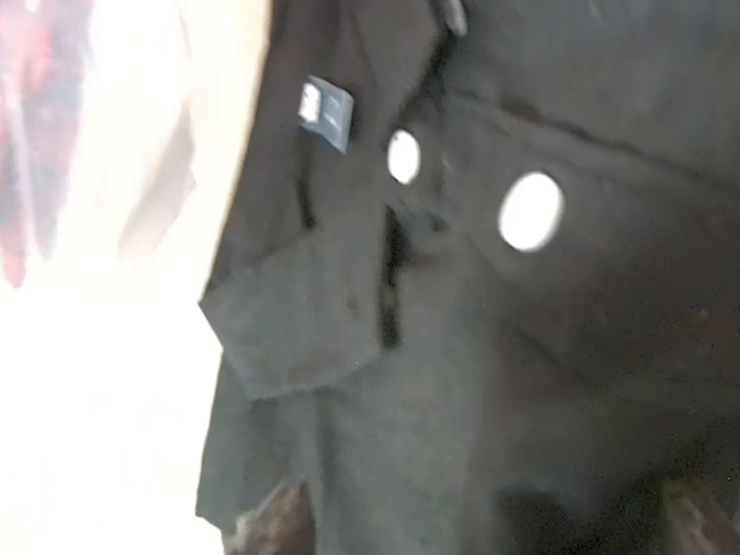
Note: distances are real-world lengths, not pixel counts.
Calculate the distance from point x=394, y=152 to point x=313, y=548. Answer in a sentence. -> The distance separating point x=394, y=152 and point x=313, y=548 is roughly 7.2 cm.
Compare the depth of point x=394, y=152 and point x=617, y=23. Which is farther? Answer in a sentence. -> Of point x=394, y=152 and point x=617, y=23, the more remote from the camera is point x=394, y=152.
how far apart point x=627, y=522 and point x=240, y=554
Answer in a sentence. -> Going straight from point x=627, y=522 to point x=240, y=554 covers 5.4 cm.
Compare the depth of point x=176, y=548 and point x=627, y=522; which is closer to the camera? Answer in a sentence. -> From the camera's viewpoint, the closer of point x=176, y=548 and point x=627, y=522 is point x=627, y=522.
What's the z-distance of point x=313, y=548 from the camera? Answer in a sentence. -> In camera coordinates, point x=313, y=548 has a depth of 10.3 cm.
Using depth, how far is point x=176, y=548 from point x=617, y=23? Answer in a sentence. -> The distance separating point x=176, y=548 and point x=617, y=23 is roughly 31.0 cm.
